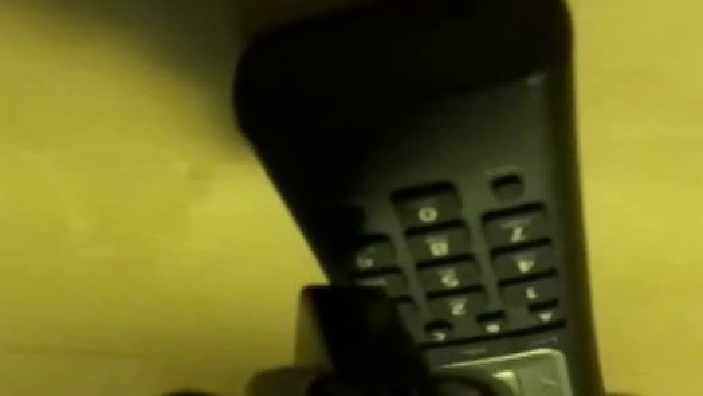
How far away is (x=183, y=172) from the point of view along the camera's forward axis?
0.649ft

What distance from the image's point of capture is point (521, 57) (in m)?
0.15

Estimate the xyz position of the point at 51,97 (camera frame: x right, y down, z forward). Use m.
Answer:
(-0.056, -0.019, 0.179)

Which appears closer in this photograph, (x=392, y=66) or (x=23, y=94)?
(x=392, y=66)

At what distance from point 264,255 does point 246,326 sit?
0.03m

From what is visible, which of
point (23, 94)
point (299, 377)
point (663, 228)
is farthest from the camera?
point (663, 228)

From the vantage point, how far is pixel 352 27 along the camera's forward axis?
0.521 feet

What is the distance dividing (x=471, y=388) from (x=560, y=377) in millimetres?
68

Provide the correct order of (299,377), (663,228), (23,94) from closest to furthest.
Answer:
(299,377) → (23,94) → (663,228)

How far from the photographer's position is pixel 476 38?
152 mm

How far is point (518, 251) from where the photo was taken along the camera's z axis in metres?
0.17

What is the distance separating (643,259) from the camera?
232mm

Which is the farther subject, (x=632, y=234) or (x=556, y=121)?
(x=632, y=234)

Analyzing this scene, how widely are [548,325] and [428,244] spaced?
31mm

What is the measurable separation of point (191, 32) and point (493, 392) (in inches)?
3.09

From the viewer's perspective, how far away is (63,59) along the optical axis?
172mm

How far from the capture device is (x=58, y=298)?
0.23 metres

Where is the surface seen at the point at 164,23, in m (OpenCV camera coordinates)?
(-0.032, -0.030, 0.166)

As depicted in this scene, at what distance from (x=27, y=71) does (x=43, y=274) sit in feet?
0.23

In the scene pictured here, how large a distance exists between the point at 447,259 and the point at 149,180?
6.4 centimetres

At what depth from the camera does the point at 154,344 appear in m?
0.25

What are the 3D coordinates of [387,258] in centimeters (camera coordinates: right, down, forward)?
(0.6, 1.0, 17.2)
